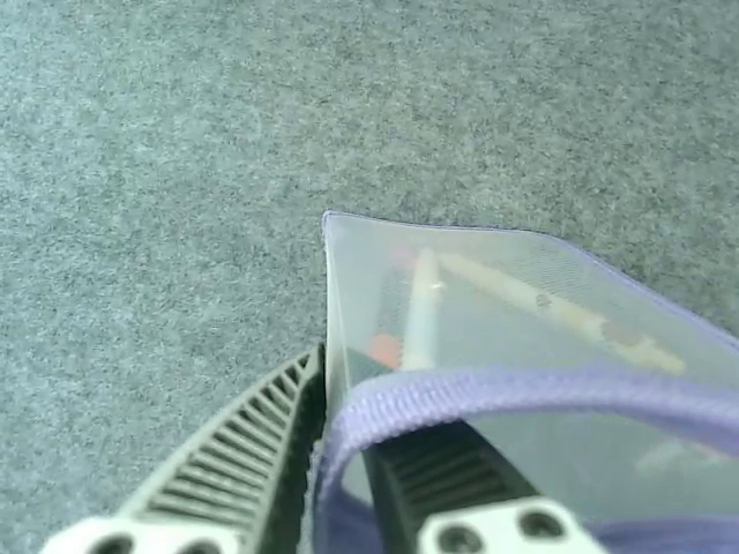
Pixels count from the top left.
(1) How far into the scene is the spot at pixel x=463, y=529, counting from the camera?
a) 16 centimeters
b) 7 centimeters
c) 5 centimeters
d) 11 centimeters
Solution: b
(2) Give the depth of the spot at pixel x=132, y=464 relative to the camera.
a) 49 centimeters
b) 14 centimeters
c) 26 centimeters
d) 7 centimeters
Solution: c
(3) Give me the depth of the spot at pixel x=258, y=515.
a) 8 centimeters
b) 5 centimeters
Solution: a
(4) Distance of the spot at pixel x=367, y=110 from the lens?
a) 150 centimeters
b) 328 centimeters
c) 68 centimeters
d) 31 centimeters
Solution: d
